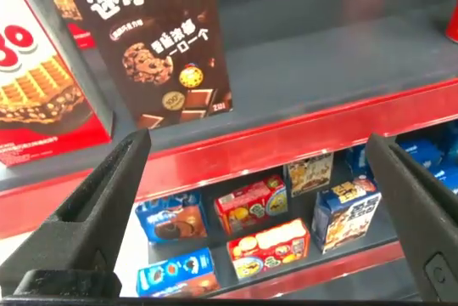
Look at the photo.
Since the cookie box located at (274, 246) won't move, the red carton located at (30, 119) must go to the right in the image to meet it.
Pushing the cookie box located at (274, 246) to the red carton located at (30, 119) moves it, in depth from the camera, closer
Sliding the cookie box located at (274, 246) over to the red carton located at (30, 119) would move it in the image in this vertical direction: up.
